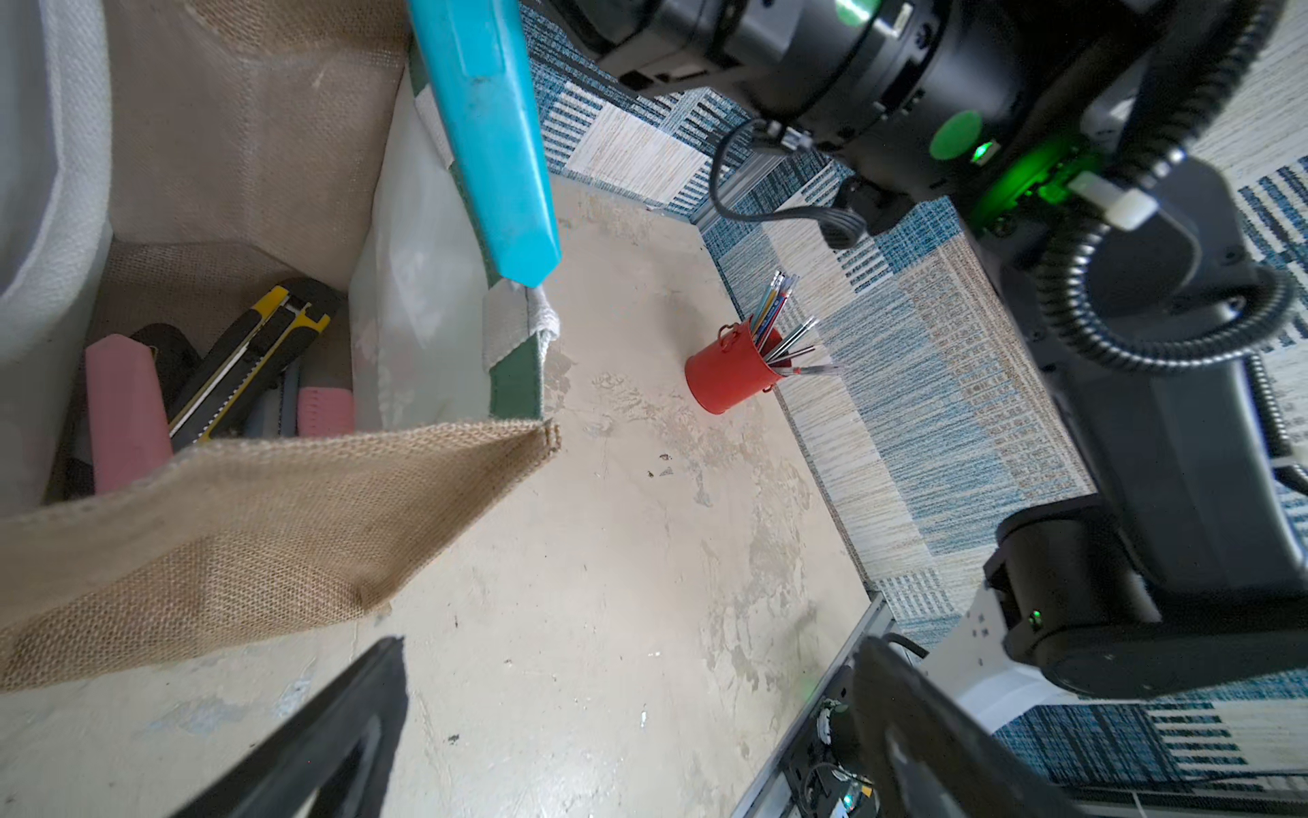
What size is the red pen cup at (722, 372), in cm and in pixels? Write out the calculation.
True size ≈ 10.9 cm
Edges: (691, 393), (758, 350)
Size in pixels = √((758 - 691)² + (393 - 350)²) = 80 px
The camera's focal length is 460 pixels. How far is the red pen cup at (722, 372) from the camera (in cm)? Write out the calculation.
Depth = focal length × true size / size in pixels = 460 × 10.9 / 80 = 62.7 cm
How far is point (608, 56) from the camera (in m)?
0.134
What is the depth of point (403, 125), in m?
0.235
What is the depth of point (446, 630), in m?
0.324
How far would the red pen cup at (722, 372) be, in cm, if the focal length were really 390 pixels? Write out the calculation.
Depth = focal length × true size / size in pixels = 390 × 10.9 / 80 = 53.1 cm
